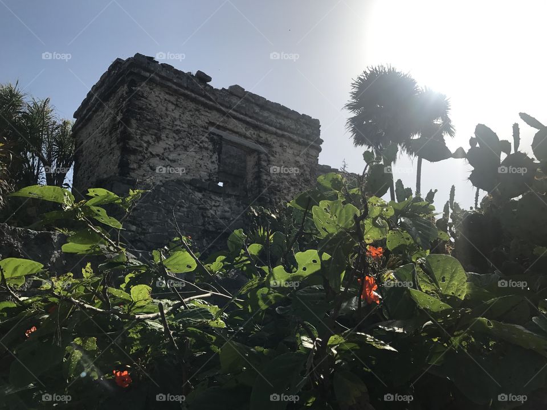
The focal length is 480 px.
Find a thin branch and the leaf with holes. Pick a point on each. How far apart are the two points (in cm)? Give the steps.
Thin branch: pixel (127, 315), depth ≈ 129.9 cm
Leaf with holes: pixel (180, 262), depth ≈ 142.5 cm
Difference in the image plane ≈ 17.5 cm
Depth difference = 142.5 - 129.9 = 12.6 cm
Total distance = √(difference in the image plane² + depth difference²) = √(17.5² + 12.6²) = 21.6 cm
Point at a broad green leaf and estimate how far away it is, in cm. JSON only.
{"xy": [46, 193], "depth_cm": 132.9}
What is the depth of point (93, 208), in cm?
136.0
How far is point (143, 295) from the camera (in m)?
1.332
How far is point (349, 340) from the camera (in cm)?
116.8
